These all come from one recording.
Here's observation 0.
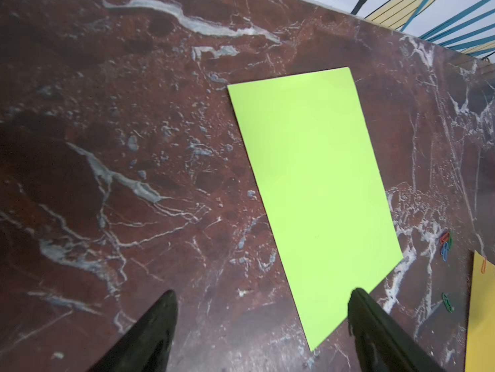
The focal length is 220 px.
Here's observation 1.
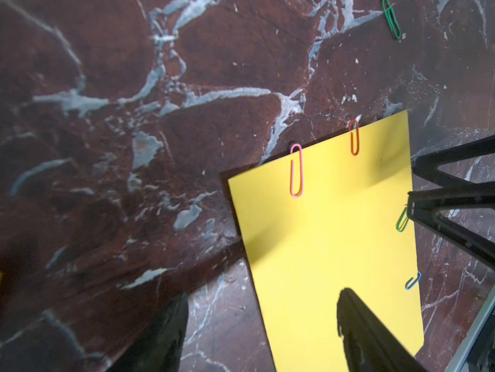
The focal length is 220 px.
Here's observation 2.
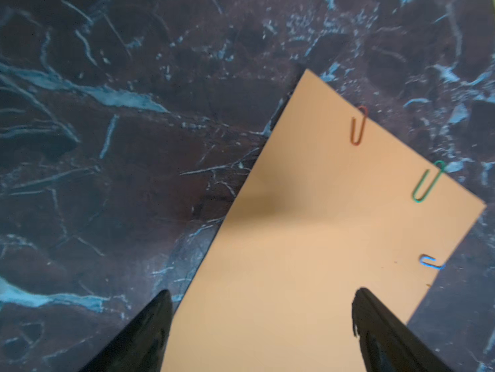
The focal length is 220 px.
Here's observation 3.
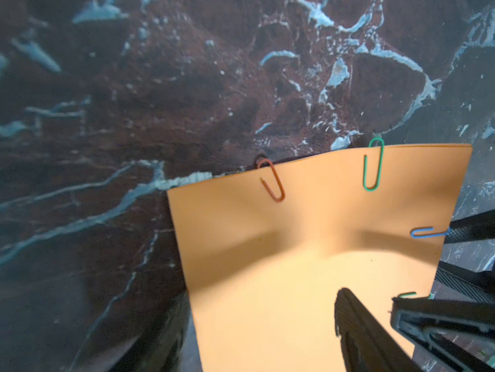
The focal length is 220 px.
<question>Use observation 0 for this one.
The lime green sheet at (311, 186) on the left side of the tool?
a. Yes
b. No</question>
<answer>b.</answer>
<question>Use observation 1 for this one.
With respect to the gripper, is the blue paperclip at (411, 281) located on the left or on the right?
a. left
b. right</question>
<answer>b.</answer>
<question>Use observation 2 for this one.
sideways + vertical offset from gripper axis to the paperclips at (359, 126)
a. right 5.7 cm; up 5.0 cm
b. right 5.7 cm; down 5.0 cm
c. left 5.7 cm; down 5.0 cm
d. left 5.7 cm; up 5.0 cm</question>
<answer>a.</answer>
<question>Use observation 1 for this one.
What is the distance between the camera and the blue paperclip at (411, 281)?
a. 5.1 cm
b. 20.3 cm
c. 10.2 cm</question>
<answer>b.</answer>
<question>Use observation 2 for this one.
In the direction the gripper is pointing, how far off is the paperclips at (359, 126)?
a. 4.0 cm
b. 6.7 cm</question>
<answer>b.</answer>
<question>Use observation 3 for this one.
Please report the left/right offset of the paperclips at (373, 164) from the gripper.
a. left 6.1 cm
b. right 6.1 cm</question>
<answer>b.</answer>
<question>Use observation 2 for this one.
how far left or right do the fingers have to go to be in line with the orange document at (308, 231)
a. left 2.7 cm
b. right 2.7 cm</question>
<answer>b.</answer>
